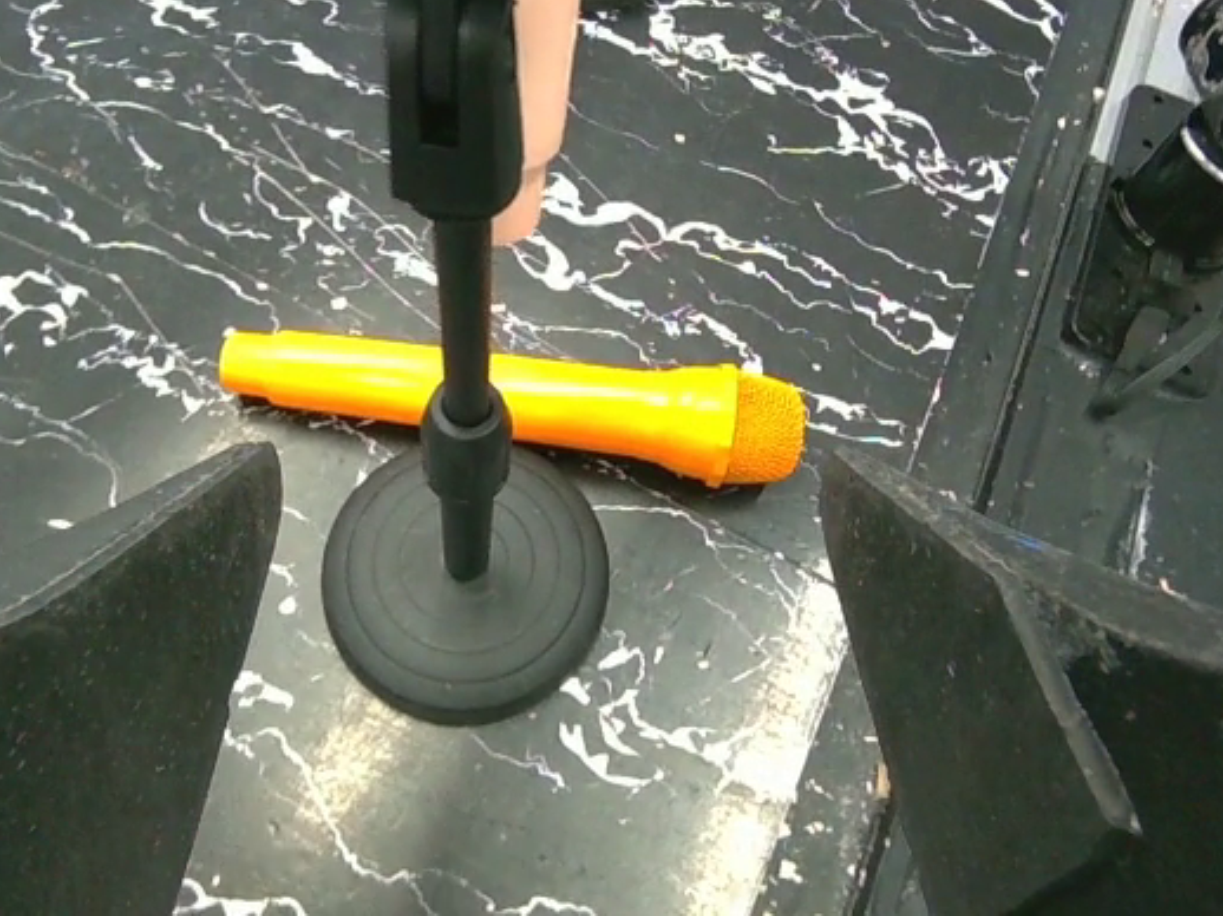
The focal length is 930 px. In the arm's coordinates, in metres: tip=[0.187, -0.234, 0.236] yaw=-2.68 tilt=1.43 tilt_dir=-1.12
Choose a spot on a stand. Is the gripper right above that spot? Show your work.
Stand: at (466, 572)
Where the gripper would land: (497, 723)
Gap right in the image ≈ -0.013 m
Gap up in the image ≈ 0.048 m
Image right, in the arm's axes = (cos(yaw), sin(yaw)) = (cos(-2.68), sin(-2.68)) = (-0.895, -0.445)
Image up, in the arm's axes = (-sin(yaw), cos(yaw)) = (0.445, -0.895)
Move = gap right × image right + gap up × image up = -0.013 × (-0.895, -0.445) + 0.048 × (0.445, -0.895) = (0.033, -0.037) m
Target = tip + move = (0.187, -0.234) + (0.033, -0.037) = (0.220, -0.271) m
Length of the move = √(0.033² + (-0.037)²) = 0.050 m
Lined up (within 0.02 m)? 0.050 ≥ 0.02, so no
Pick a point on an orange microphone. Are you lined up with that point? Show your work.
Orange microphone: at (723, 426)
Where the gripper would land: (497, 723)
Gap right in the image ≈ 0.080 m
Gap up in the image ≈ 0.100 m
Image right, in the arm's axes = (cos(yaw), sin(yaw)) = (cos(-2.68), sin(-2.68)) = (-0.895, -0.445)
Image up, in the arm's axes = (-sin(yaw), cos(yaw)) = (0.445, -0.895)
Move = gap right × image right + gap up × image up = 0.080 × (-0.895, -0.445) + 0.100 × (0.445, -0.895) = (-0.027, -0.125) m
Target = tip + move = (0.187, -0.234) + (-0.027, -0.125) = (0.160, -0.359) m
Length of the move = √((-0.027)² + (-0.125)²) = 0.128 m
Lined up (within 0.02 m)? 0.128 ≥ 0.02, so no
